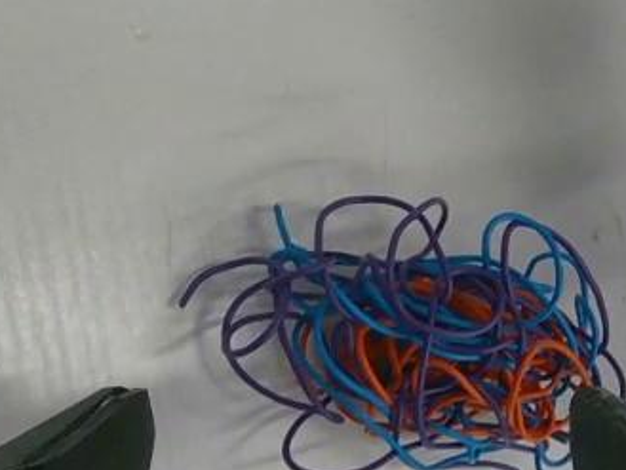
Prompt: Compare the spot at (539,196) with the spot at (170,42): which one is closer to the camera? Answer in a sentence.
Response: Of the two, the spot at (539,196) and the spot at (170,42), the one nearest the camera is the spot at (170,42).

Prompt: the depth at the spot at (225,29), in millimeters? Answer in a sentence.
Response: Along the camera's viewing axis, the spot at (225,29) is 220 millimetres out.

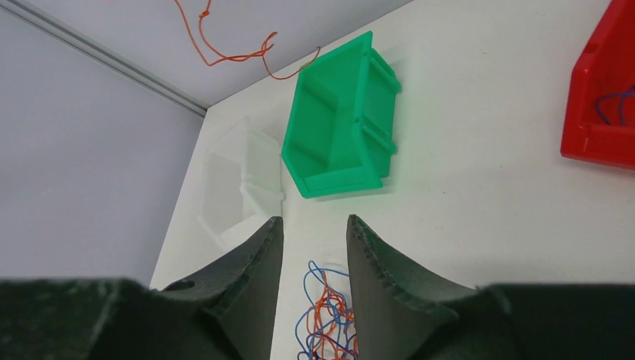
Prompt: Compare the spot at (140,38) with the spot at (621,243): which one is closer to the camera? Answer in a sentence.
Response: Of the two, the spot at (140,38) and the spot at (621,243), the one nearest the camera is the spot at (621,243).

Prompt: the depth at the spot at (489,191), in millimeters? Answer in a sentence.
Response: Along the camera's viewing axis, the spot at (489,191) is 302 millimetres out.

